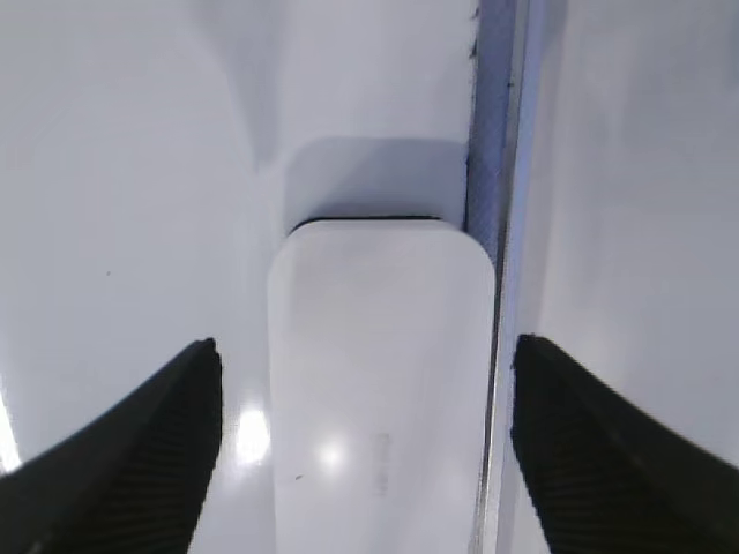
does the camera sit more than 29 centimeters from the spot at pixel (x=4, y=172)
no

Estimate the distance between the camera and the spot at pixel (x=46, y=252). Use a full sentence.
The estimated depth of the spot at pixel (x=46, y=252) from the camera is 17.4 centimeters.

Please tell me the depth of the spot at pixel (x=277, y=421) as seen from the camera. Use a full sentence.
Relative to the camera, the spot at pixel (x=277, y=421) sits at a depth of 17.9 centimeters.

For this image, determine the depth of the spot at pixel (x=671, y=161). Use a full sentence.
The spot at pixel (x=671, y=161) lies at roughly 18.4 centimeters from the camera.

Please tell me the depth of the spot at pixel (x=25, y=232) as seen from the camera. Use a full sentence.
The spot at pixel (x=25, y=232) is at a depth of 17.2 centimeters.

